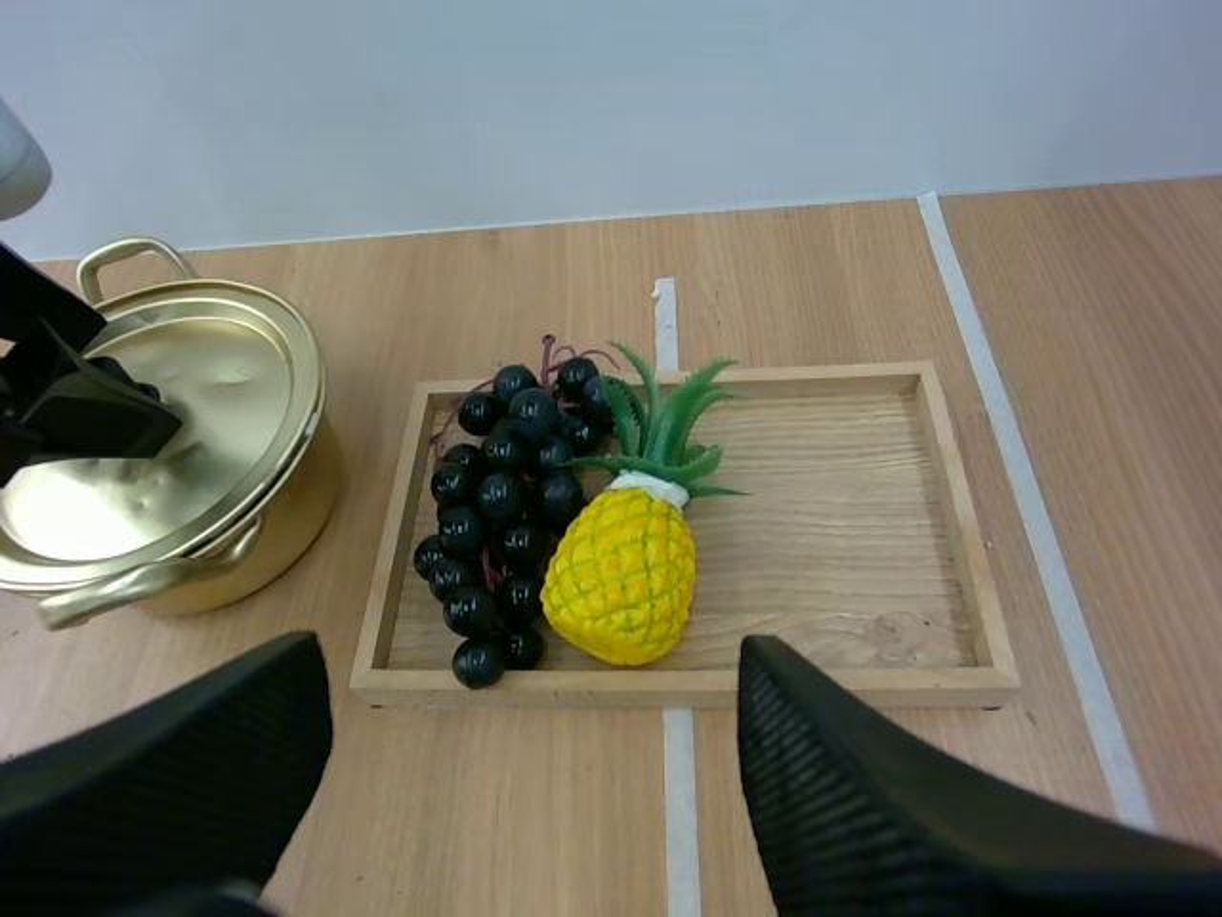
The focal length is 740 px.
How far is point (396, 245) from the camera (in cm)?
48.5
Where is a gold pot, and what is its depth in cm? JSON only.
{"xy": [184, 530], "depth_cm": 29.0}
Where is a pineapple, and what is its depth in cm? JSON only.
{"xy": [621, 574], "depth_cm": 26.9}
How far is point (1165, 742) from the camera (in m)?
0.279
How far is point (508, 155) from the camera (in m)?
0.442
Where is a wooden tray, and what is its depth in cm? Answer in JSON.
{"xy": [850, 554], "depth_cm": 32.5}
